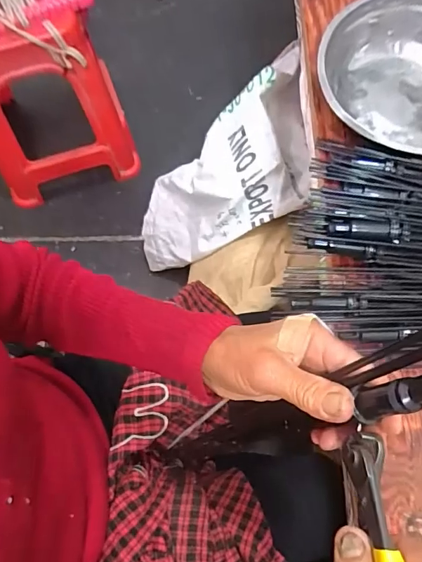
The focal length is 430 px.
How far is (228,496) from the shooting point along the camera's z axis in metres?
0.519

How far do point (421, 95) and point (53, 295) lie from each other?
50.4cm

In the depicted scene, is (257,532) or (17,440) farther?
(257,532)

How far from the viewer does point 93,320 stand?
367mm

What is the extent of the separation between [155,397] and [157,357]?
0.200 meters

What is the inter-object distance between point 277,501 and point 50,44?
40.39 inches

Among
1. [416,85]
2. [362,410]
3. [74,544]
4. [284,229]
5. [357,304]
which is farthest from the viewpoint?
[284,229]

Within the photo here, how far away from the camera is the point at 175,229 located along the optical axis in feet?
3.935

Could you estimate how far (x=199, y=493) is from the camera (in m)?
0.500

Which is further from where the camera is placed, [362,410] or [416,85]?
[416,85]

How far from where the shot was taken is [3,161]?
1.272 metres

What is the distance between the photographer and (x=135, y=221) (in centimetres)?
150.8

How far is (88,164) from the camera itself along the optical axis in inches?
50.85

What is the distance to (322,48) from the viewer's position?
0.513m

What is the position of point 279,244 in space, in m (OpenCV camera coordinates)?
(0.144, -0.071, 0.908)

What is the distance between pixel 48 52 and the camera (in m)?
1.002

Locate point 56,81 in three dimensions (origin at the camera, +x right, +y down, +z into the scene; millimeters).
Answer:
(-519, -659, 1506)

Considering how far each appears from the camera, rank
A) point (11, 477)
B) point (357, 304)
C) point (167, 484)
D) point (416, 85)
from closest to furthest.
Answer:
point (11, 477) < point (357, 304) < point (167, 484) < point (416, 85)

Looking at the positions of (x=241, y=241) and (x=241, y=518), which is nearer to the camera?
(x=241, y=518)

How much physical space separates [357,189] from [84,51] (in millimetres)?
866

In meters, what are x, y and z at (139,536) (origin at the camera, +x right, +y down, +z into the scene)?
(-0.078, 0.280, 0.436)

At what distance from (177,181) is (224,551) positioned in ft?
2.974

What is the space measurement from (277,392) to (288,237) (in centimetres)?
66.8
